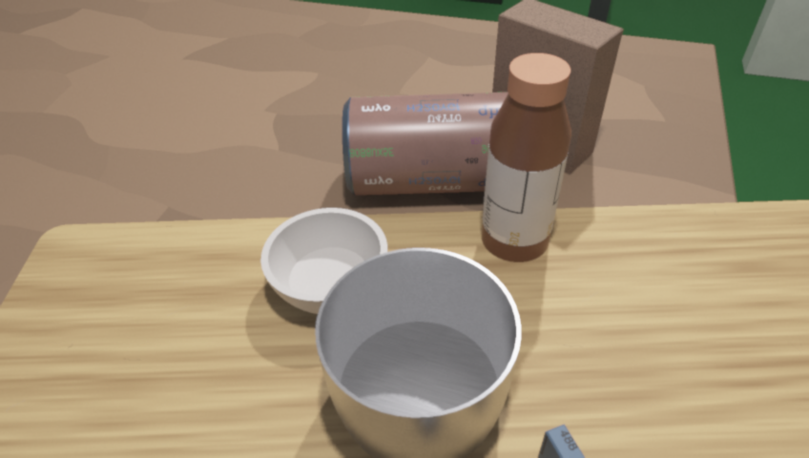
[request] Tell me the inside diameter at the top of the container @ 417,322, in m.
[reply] 0.088m
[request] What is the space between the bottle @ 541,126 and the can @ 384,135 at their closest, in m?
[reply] 0.004m
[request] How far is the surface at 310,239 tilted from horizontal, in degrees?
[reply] 64 deg
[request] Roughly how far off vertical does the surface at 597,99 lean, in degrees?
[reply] 0 deg
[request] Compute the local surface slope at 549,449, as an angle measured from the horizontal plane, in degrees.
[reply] 89 deg
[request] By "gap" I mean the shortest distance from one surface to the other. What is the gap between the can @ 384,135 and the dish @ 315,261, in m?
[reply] 0.025m
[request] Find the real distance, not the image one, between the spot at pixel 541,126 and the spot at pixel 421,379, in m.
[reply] 0.143m
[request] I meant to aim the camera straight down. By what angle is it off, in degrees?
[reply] 45 deg
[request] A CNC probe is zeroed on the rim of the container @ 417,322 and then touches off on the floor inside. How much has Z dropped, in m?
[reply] 0.055m
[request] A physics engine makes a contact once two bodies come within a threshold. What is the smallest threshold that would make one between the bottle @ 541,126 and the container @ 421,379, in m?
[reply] 0.062m
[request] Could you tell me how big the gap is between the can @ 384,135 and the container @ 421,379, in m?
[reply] 0.092m
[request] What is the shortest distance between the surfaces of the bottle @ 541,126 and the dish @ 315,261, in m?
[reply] 0.064m
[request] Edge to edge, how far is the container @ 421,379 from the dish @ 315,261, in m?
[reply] 0.012m
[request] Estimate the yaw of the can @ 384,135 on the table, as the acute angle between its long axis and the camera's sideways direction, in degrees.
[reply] 1 deg
